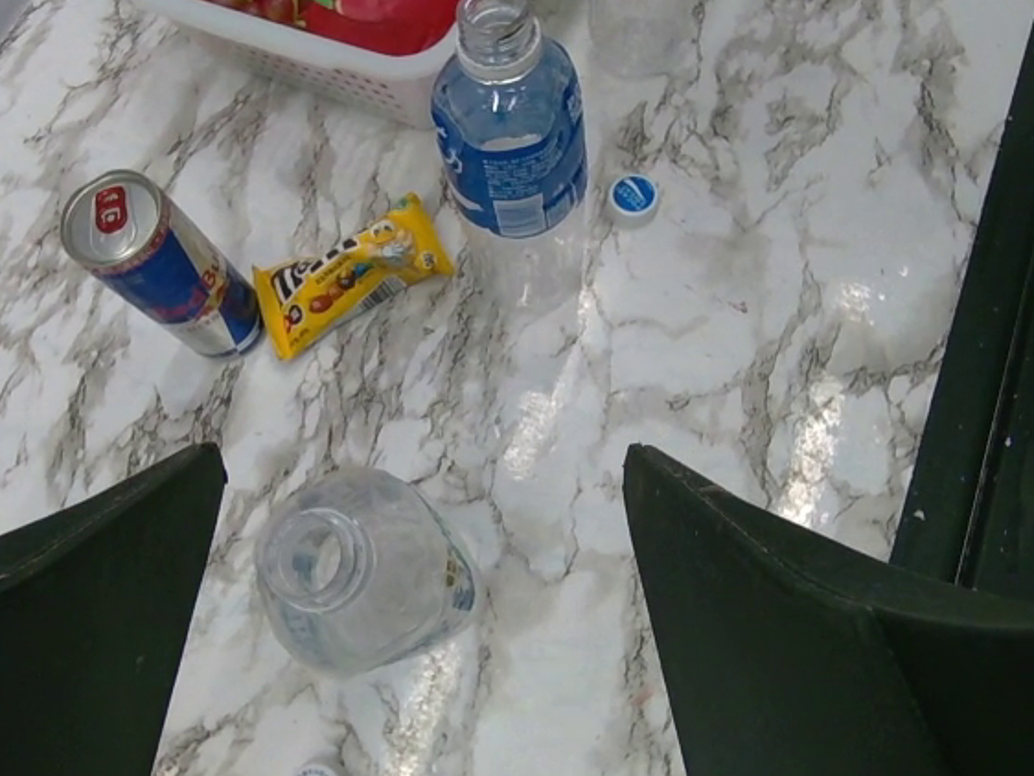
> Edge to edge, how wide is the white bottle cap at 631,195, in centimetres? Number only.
2.8
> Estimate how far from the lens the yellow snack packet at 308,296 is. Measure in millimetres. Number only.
425
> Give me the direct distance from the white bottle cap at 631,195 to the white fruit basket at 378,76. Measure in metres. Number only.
0.165
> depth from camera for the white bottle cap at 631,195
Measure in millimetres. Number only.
432
